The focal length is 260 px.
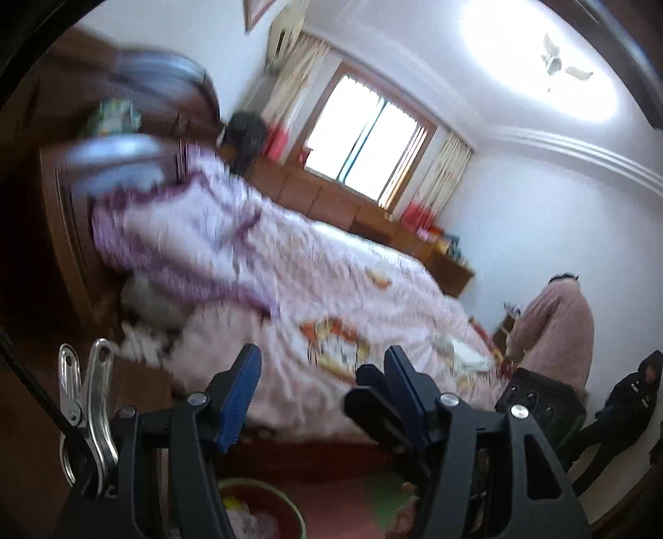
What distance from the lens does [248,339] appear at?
18.93 inches

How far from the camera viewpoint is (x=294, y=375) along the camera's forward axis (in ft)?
1.646

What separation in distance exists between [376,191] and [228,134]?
2118mm

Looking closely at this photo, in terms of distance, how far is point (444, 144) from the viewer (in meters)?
2.992

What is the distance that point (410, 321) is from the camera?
3.714 feet

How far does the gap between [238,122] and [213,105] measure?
1.190 metres

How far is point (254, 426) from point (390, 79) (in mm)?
3623

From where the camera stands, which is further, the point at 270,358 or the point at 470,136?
the point at 470,136

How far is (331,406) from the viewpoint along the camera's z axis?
0.502 m

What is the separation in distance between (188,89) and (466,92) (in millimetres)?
2946

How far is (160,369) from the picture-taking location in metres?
0.344

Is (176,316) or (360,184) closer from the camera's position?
(176,316)

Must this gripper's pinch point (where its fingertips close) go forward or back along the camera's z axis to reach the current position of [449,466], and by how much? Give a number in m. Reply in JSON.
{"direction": "back", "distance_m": 0.084}

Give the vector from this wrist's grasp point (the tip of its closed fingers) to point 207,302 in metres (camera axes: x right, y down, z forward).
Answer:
(-0.229, 0.007, 0.349)

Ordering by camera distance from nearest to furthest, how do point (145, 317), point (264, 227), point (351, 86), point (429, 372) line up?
point (145, 317) → point (429, 372) → point (264, 227) → point (351, 86)

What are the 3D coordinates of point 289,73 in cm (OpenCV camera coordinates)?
(-34.4, -233.7, 211.2)

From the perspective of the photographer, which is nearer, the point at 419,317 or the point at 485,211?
the point at 419,317

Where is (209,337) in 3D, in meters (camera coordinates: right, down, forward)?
(-0.205, 0.101, 0.430)

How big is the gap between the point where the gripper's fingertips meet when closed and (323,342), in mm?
535

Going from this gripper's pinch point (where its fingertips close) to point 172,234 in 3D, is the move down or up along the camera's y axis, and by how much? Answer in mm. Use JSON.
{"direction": "up", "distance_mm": 142}

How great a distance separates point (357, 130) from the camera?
2874 millimetres

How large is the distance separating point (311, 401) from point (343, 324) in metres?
0.303

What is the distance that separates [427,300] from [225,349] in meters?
1.262

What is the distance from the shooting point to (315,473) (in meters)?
0.671

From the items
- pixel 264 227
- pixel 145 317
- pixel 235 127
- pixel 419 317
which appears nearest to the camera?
pixel 145 317

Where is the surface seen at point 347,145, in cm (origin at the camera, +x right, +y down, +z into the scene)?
(34.9, -178.0, 296.2)

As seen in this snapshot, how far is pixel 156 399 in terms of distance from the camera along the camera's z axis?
11.60 inches
